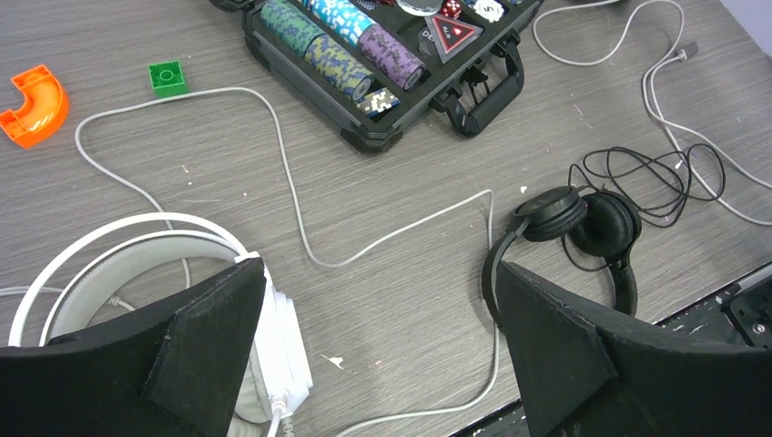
- From the camera's view, which way should the bulky white-grey headphones at (x=277, y=382) not be slid if it is meant to get closer to the grey padded ear cup at (x=604, y=234) sideways: right or left? Return JSON.
- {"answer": "left"}
- If a line-scan sensor read this frame column by column starting from the right edge, which would it capture first, the green brick at (x=167, y=77) or the grey padded ear cup at (x=604, y=234)? Return JSON.
- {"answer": "the grey padded ear cup"}
